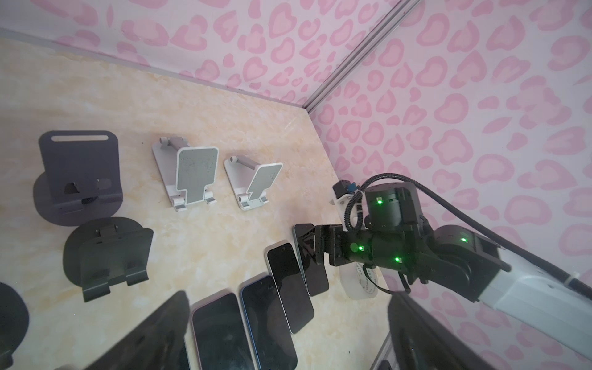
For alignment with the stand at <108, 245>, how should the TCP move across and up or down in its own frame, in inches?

7.0 inches to the left; 2.1 inches down

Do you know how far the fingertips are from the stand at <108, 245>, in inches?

roughly 8.1 inches

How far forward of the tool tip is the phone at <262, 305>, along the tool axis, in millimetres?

roughly 169 millimetres

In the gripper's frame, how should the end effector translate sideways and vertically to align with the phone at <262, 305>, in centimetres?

4.7 centimetres to the left; 24.8 centimetres down

